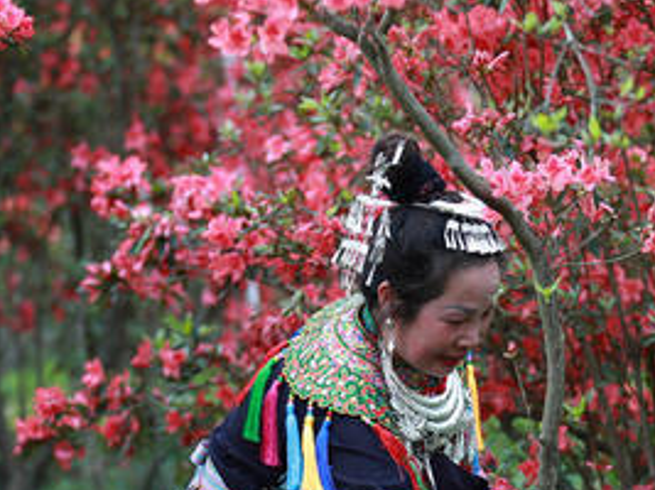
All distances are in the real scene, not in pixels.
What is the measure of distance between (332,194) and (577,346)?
863 mm

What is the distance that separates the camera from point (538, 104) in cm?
902

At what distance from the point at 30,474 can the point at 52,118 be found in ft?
5.30

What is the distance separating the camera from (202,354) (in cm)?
1034

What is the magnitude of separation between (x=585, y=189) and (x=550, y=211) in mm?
270

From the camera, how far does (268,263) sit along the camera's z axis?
31.0 feet

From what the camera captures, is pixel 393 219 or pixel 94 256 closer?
pixel 393 219

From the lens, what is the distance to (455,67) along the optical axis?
8654 millimetres

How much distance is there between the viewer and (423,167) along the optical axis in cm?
769

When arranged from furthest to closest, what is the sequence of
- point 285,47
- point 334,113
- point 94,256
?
1. point 94,256
2. point 334,113
3. point 285,47

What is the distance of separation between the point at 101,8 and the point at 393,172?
22.9 feet

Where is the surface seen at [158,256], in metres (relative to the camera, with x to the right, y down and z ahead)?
(-0.47, 0.03, 9.92)

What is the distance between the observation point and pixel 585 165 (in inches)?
296

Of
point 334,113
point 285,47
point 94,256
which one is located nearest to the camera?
point 285,47

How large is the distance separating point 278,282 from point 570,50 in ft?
5.08

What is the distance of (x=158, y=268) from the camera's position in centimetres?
1008

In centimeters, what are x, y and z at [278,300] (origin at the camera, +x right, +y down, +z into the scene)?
(-14, 16, 1035)

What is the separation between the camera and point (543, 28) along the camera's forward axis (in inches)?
291

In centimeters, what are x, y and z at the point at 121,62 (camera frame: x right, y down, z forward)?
(-84, -75, 1448)

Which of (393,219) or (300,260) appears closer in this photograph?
(393,219)

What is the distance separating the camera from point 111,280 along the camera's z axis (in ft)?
32.9

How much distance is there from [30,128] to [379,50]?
8.49m

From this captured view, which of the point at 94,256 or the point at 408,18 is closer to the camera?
the point at 408,18
